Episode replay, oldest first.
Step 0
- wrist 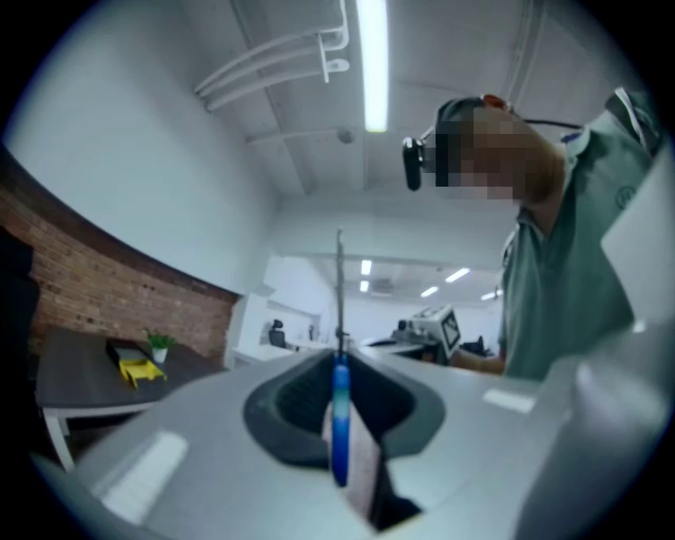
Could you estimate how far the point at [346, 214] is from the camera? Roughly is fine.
The depth is 2.1 meters.

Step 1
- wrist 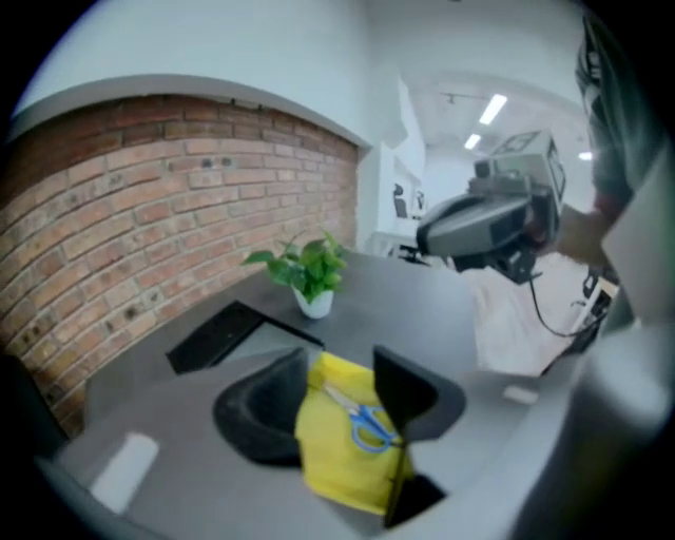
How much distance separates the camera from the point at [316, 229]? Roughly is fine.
Estimated at 0.9 meters.

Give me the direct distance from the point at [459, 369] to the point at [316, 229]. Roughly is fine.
About 0.9 meters apart.

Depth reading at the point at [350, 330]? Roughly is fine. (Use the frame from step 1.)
Roughly 0.4 meters.

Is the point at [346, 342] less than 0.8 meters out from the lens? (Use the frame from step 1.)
Yes

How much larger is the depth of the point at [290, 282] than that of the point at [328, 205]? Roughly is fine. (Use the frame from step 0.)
It's 0.8 meters deeper.

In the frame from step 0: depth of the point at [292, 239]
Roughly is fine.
It's 2.1 meters away.

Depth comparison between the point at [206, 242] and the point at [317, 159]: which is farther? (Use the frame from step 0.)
The point at [317, 159] lies farther out.

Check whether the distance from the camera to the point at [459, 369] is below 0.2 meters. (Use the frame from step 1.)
No

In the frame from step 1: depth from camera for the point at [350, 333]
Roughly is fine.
Close to 0.4 meters.

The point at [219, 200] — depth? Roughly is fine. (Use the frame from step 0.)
That's 1.3 meters.

